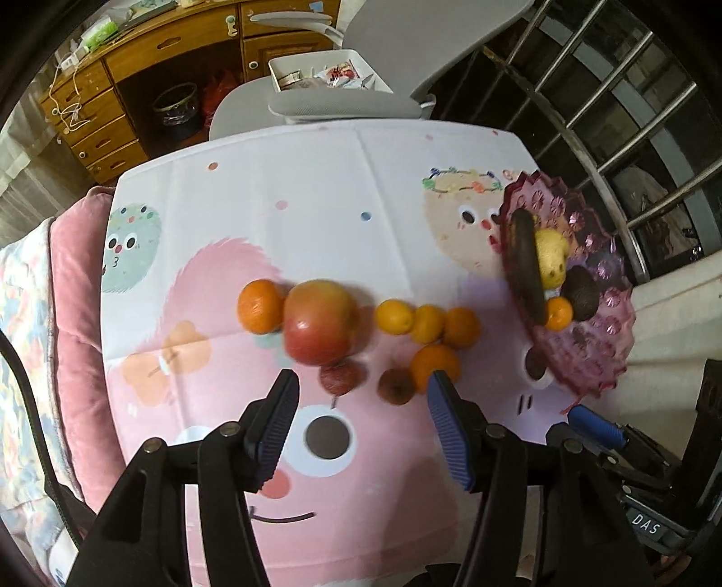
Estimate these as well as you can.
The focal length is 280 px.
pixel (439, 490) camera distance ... 23 cm
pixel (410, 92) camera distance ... 39 cm
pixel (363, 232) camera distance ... 28 cm
